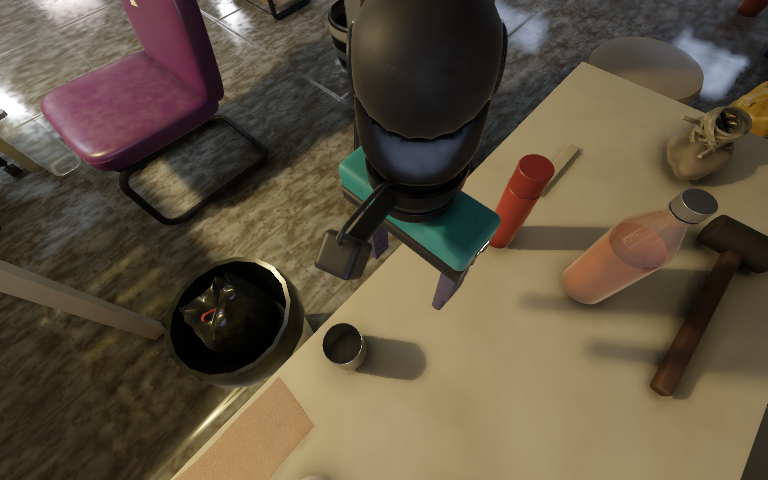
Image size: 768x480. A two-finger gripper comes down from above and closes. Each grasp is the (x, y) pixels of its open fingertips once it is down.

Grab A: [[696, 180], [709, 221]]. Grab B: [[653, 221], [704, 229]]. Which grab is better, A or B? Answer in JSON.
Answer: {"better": "B", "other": "slips"}

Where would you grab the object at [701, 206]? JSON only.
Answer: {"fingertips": [[654, 199], [700, 236]]}

